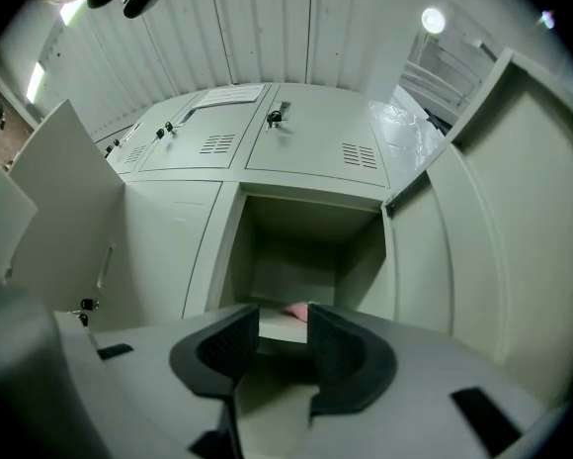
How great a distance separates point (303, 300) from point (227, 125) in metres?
0.610

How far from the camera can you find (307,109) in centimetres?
31.9

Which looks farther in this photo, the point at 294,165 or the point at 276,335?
the point at 294,165

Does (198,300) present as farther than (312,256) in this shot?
No

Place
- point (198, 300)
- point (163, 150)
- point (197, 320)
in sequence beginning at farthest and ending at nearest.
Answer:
point (163, 150)
point (198, 300)
point (197, 320)

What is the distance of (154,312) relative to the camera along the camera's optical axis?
152mm

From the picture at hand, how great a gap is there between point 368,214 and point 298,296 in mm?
405

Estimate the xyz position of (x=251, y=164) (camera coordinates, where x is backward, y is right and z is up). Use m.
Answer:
(-0.244, -0.061, 0.114)

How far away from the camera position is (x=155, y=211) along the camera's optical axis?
21.1 centimetres

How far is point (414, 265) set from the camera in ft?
0.492

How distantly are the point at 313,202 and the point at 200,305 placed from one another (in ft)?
0.740

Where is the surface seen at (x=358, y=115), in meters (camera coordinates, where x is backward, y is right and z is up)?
(-0.318, 0.192, 0.301)

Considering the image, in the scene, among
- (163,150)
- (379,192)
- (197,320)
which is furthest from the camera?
(163,150)

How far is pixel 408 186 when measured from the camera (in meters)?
0.161

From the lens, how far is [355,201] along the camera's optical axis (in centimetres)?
23.1

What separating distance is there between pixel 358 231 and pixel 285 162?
0.284 metres

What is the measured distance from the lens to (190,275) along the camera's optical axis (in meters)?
0.175

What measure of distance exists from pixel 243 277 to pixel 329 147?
1.306 ft

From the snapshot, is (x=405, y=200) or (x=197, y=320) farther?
(x=405, y=200)

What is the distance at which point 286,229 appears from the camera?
0.471m

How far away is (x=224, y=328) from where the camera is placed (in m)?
0.062

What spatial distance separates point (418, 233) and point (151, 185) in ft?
1.500

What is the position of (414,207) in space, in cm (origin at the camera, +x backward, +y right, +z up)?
(-16.2, 16.8, 2.9)
